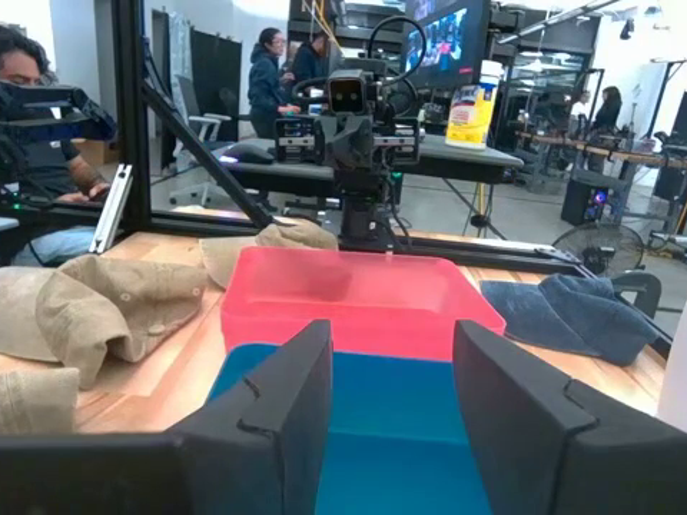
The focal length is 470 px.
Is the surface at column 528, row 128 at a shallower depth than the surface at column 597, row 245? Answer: no
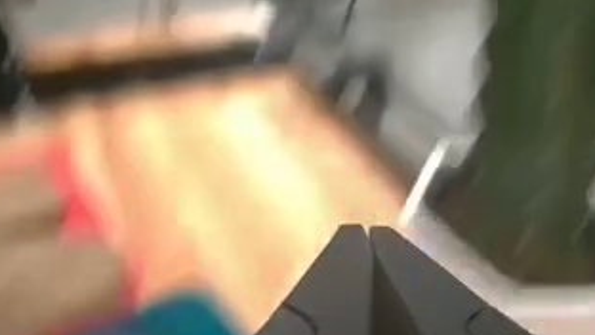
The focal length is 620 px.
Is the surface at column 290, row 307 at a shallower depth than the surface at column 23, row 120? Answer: yes
